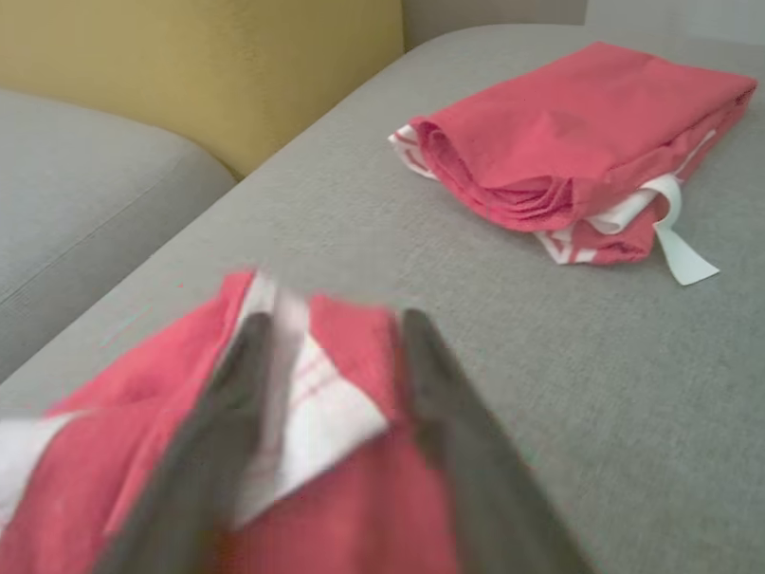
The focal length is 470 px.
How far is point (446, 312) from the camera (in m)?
0.24
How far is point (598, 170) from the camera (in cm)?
24.7
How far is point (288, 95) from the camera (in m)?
0.53
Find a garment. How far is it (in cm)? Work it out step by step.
Position in the image: (585, 138)
Endpoints: (415, 117), (689, 176)
Apparent size = √((689 - 415)² + (176 - 117)²) = 280 px
Actual size ≈ 17.2 cm
Depth = focal length × actual size / apparent size = 470 × 17.2 / 280 = 28.9 cm
